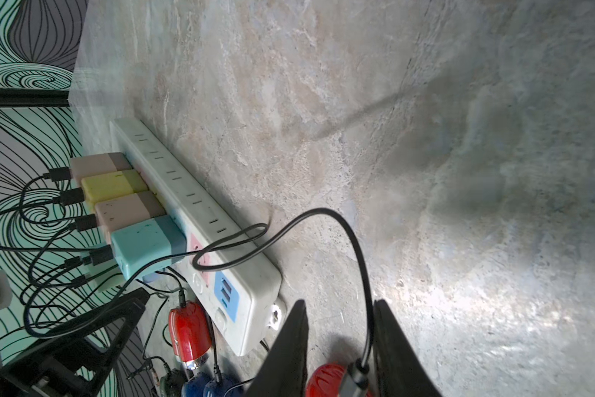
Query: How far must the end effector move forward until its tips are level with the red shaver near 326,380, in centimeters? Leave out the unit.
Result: 2.6
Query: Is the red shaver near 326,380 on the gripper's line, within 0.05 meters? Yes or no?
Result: no
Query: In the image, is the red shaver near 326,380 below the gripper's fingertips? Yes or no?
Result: yes
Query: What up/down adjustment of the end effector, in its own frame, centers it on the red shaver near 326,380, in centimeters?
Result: down by 9.8
